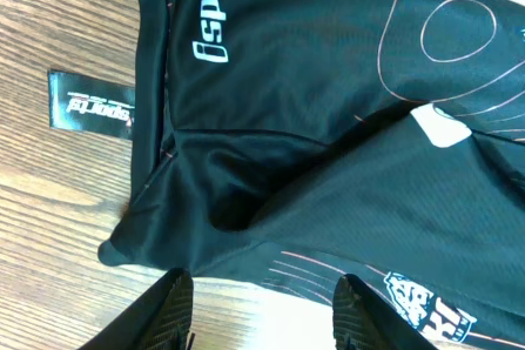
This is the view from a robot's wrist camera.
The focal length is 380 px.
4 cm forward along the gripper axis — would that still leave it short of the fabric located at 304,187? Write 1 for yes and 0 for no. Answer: 1
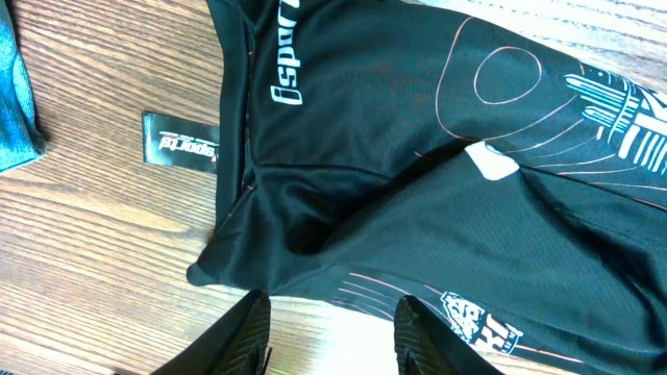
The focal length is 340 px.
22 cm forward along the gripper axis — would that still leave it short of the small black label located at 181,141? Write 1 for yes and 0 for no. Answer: 0
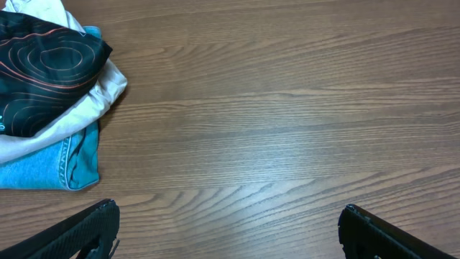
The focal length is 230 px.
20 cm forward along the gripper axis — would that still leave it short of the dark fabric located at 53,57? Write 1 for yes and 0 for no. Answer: 1
